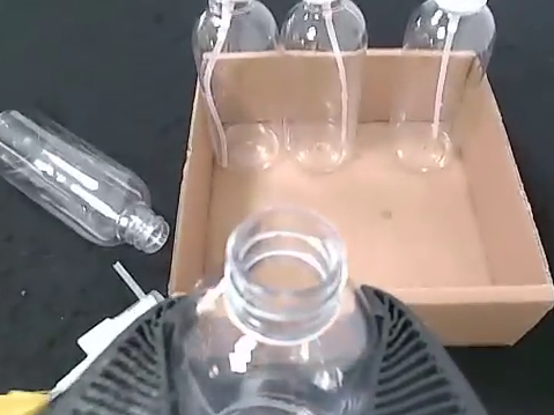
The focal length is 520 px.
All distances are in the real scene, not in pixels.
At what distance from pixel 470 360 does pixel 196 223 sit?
0.452 ft

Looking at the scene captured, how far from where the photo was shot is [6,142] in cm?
28.3

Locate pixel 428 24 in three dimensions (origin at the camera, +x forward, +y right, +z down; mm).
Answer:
(232, 67, -81)

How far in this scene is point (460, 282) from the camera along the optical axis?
0.248m

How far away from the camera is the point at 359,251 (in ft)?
0.850

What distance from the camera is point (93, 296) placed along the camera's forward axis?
0.258 m

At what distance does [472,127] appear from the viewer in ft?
0.886

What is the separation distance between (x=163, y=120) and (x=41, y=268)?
106 mm

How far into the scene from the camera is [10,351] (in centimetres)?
24.8

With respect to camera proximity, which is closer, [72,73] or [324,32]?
[324,32]

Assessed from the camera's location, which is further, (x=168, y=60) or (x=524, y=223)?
(x=168, y=60)

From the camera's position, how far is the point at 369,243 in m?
0.261

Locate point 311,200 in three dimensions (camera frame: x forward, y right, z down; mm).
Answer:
(275, 18, -4)

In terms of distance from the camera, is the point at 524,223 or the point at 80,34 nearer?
the point at 524,223

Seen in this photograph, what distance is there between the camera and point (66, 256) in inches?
10.63

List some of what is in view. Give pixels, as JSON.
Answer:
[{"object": "uncapped bottle", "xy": [280, 407]}]

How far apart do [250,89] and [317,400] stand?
0.627 ft

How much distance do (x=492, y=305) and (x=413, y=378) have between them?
121mm
